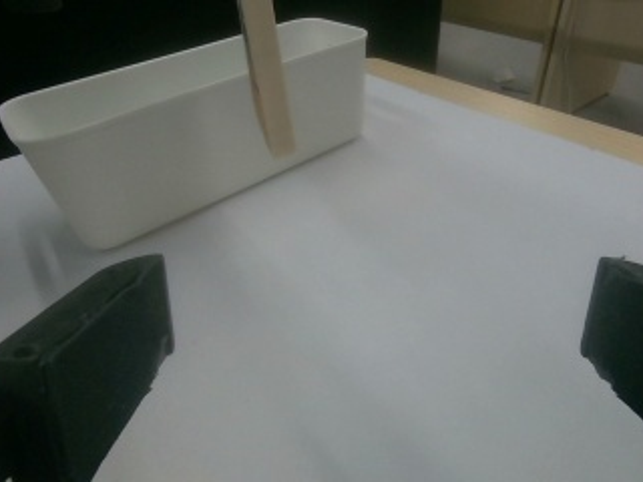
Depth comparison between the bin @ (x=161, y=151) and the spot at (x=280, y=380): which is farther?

The bin @ (x=161, y=151)

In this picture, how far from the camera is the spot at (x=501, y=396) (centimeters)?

Approximately 21.1 cm

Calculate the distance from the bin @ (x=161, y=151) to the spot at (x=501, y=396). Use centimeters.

Approximately 26.0 cm

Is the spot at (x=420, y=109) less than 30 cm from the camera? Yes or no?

No

